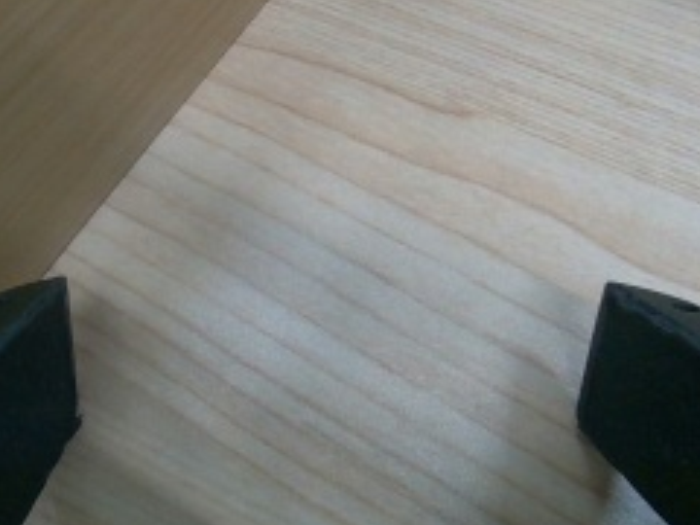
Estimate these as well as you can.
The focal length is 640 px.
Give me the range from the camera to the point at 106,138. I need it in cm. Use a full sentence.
The point at 106,138 lies at roughly 11.1 cm from the camera.
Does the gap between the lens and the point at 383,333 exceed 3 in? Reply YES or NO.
YES
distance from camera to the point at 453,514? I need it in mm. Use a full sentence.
The estimated depth of the point at 453,514 from the camera is 98 mm.
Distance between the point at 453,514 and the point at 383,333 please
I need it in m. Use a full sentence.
distance from the point at 453,514 to the point at 383,333 is roughly 0.031 m
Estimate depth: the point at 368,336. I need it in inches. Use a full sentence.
The distance between the lens and the point at 368,336 is 4.4 in.
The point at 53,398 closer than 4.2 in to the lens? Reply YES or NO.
YES
